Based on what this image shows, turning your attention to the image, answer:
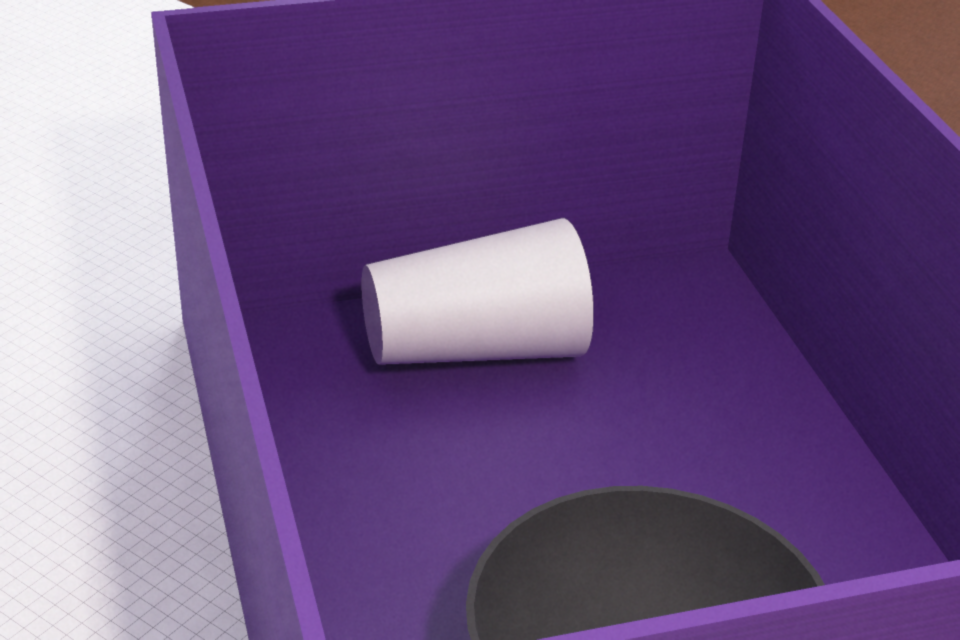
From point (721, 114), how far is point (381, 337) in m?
0.218

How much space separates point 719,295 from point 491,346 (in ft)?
0.489

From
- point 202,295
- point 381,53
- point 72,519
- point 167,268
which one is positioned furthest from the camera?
point 167,268

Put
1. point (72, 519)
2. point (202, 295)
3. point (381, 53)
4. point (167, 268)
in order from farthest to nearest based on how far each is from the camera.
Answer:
point (167, 268), point (381, 53), point (72, 519), point (202, 295)

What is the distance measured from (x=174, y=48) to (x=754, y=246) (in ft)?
1.035

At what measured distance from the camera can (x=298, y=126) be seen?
753 millimetres

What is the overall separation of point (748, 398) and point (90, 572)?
1.033 ft

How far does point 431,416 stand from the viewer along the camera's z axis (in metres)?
0.747

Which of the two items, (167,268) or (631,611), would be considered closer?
(631,611)

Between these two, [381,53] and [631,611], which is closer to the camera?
[631,611]

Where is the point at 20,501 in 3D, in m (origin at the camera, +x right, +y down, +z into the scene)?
(-0.201, 0.079, 0.697)

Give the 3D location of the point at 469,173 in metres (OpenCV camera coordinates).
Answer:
(-0.005, -0.073, 0.795)

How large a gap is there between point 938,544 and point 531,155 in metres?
0.272

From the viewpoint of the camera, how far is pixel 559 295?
2.431 ft

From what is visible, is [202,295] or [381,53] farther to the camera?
[381,53]

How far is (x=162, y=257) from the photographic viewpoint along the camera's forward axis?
2.794ft

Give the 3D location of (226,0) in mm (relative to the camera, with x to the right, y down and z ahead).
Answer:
(-397, -501, 2500)

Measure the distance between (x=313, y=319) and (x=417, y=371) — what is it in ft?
0.221

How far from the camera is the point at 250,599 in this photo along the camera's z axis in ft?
1.942

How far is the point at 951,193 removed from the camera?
63.6 cm

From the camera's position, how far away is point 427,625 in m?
0.641

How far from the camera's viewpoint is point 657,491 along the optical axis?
63.9cm

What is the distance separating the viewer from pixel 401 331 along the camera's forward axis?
0.733 m
